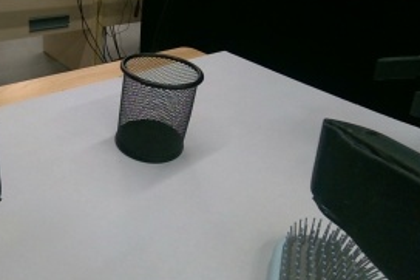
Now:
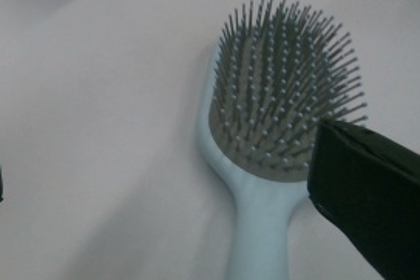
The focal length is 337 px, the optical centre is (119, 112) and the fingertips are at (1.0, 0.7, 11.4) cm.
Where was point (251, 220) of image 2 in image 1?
out of view
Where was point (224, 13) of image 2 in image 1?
[288, 218]
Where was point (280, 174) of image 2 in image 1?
out of view
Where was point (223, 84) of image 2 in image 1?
[286, 279]
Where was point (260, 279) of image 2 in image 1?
out of view
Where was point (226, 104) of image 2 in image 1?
out of view
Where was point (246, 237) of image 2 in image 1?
out of view
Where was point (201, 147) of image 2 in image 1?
out of view
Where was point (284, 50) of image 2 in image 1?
[334, 265]
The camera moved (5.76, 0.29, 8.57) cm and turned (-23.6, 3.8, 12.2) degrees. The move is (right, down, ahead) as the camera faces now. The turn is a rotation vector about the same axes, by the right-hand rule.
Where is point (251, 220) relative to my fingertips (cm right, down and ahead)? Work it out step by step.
In image 1: out of view, so can't triangulate
Depth ≈ 14.2 cm
Right of the camera = (x − centre x) × depth / focal length = (251 − 119) × 14.2 / 337 = 5.6 cm
Down from the camera = (y − centre y) × depth / focal length = (220 − 112) × 14.2 / 337 = 4.6 cm
Offset = (right, down, depth) − fingertips = (5.6, 4.6, 14.2) − (1.0, 0.7, 11.4) = (4.6, 3.9, 2.8) cm
If I closed now, would that point be between the fingertips? no
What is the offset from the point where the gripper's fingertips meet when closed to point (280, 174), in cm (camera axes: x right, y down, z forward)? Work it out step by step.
In image 1: out of view, so can't triangulate
Depth ≈ 15.0 cm
Right of the camera = (x − centre x) × depth / focal length = (280 − 119) × 15.0 / 337 = 7.2 cm
Down from the camera = (y − centre y) × depth / focal length = (174 − 112) × 15.0 / 337 = 2.8 cm
Offset = (right, down, depth) − fingertips = (7.2, 2.8, 15.0) − (1.0, 0.7, 11.4) = (6.2, 2.1, 3.6) cm
If I closed now, would that point be between the fingertips? no
